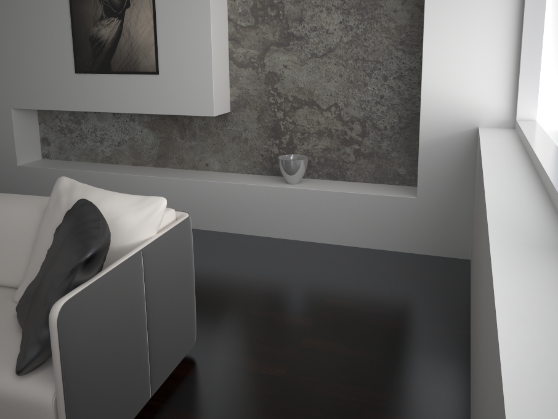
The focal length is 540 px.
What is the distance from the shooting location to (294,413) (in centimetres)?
218

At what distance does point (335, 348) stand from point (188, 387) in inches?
27.4

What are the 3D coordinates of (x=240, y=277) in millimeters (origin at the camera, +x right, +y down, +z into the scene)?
(-232, 407, 3350)

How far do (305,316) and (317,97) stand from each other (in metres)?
1.68

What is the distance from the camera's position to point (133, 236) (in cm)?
212

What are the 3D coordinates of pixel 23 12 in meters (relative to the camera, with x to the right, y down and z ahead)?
(-2.02, -1.55, 4.16)

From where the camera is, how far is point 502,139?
9.47 ft

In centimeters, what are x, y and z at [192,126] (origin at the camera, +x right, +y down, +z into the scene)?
(-69, -66, 427)

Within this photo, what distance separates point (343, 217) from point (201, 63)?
1.48m

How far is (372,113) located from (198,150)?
1.42 metres

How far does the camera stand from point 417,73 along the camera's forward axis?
3587 mm

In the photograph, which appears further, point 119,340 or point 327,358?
point 327,358

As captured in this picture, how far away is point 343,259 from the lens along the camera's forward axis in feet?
11.8

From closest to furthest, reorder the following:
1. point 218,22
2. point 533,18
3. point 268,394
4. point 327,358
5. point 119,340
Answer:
point 119,340 < point 268,394 < point 327,358 < point 533,18 < point 218,22

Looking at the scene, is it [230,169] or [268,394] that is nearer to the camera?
[268,394]

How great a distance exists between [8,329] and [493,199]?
1.78m

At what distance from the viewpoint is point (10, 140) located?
4550 mm

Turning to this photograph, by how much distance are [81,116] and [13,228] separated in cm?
244

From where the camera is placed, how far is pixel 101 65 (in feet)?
13.3

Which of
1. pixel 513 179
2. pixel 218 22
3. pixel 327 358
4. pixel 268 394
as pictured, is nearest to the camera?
pixel 513 179

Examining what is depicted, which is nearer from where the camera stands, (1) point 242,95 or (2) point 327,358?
(2) point 327,358

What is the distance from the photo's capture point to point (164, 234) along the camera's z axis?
2.16m

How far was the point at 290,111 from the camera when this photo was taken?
156 inches
